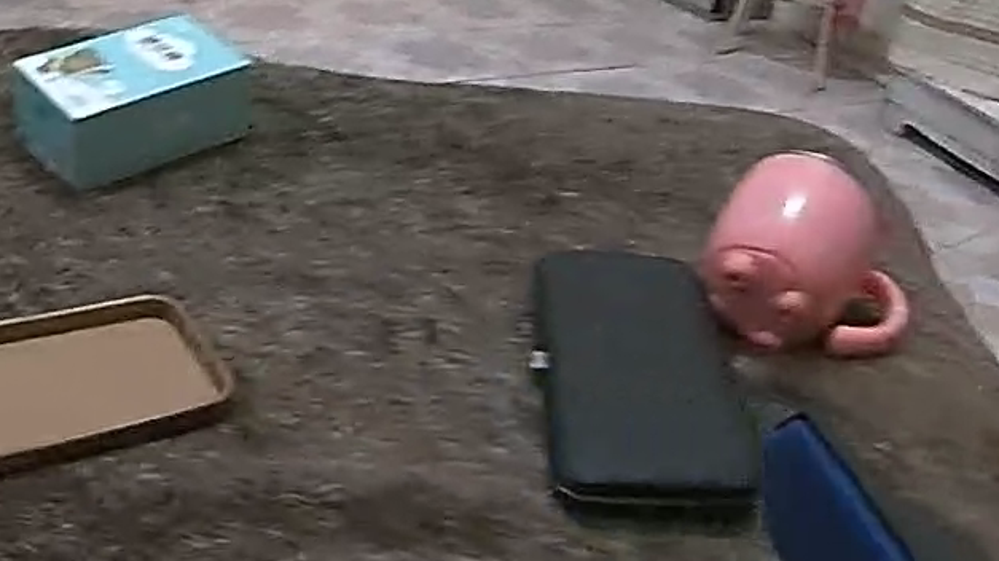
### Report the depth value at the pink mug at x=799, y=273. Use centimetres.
39.8cm

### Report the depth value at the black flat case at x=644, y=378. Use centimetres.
36.8cm

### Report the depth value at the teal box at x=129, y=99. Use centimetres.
48.0cm

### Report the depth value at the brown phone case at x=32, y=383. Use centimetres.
35.3cm

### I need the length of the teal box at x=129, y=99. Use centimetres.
12.9cm

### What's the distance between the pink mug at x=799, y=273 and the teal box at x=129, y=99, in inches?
12.9in

